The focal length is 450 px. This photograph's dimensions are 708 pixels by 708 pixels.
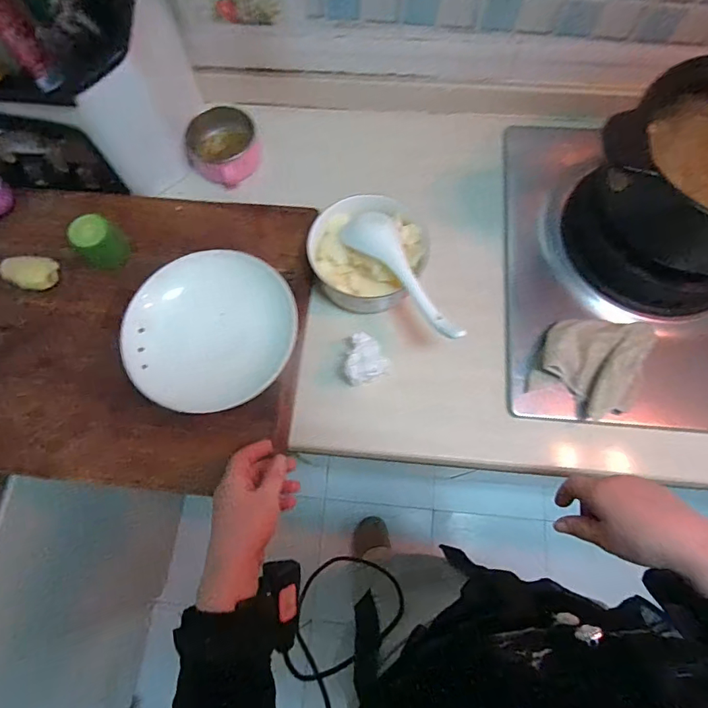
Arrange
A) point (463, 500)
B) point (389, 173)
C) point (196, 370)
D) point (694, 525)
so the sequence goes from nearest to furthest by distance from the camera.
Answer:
1. point (694, 525)
2. point (196, 370)
3. point (389, 173)
4. point (463, 500)

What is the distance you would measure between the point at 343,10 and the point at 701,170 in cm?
47.8

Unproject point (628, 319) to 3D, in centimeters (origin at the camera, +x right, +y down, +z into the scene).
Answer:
(35.2, -4.4, 57.9)

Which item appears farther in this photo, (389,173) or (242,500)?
(389,173)

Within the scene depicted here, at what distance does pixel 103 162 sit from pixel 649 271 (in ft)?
2.29

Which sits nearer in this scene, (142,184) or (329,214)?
(329,214)

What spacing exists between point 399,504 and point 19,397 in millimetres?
954

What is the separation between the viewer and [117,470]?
0.55m

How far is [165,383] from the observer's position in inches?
20.14

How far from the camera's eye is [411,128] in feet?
2.21

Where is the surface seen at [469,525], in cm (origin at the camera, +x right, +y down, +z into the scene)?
(30.7, 45.8, 120.4)

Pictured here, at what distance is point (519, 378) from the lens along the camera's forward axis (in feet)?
1.84

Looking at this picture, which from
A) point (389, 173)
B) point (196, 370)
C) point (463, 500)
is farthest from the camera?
point (463, 500)

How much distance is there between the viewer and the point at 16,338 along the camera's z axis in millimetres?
579

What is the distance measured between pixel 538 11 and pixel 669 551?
623 mm

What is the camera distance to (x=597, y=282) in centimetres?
58.6

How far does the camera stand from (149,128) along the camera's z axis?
1.931 ft

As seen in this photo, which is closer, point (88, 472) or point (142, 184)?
point (88, 472)

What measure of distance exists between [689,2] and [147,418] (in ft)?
2.72

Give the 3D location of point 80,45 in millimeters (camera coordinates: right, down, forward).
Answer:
(-286, -324, 473)

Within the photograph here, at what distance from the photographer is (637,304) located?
564 millimetres

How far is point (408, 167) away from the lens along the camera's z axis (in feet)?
2.28

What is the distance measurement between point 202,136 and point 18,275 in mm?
309
